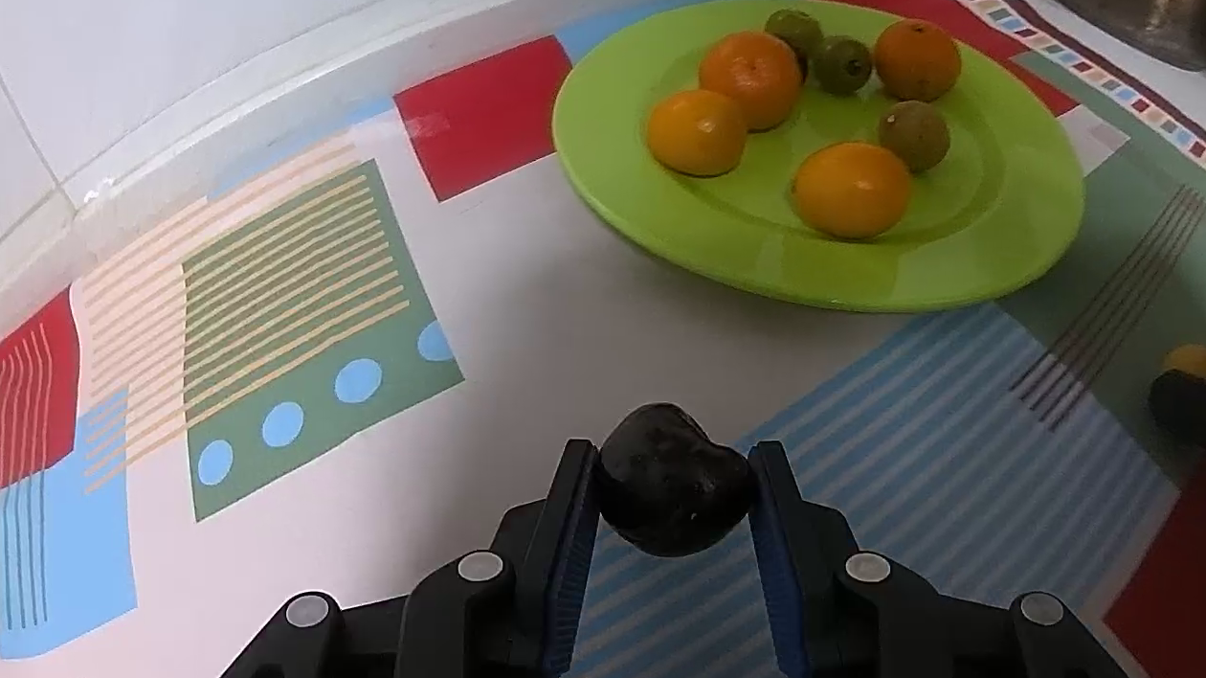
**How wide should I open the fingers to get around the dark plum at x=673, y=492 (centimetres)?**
I'd estimate 2.9 centimetres.

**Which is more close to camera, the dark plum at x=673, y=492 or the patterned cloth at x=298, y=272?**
The dark plum is closer.

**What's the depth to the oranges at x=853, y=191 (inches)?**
Somewhere near 6.8 inches.

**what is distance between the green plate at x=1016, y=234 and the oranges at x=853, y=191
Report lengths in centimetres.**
I'd say 6.3 centimetres.

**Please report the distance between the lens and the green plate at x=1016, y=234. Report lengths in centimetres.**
Its depth is about 17.6 centimetres.

